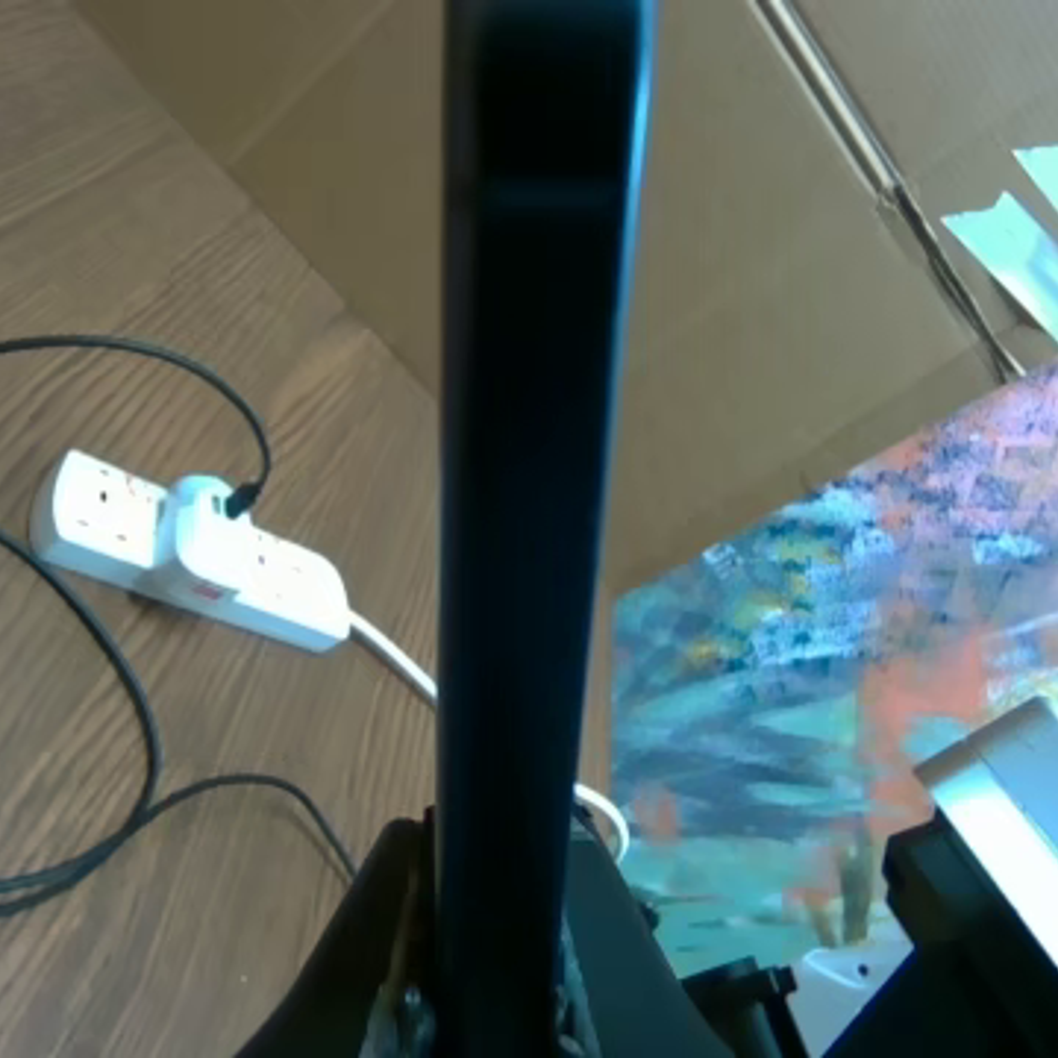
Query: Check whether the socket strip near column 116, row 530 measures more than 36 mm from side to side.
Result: yes
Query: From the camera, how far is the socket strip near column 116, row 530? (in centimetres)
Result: 50.3 cm
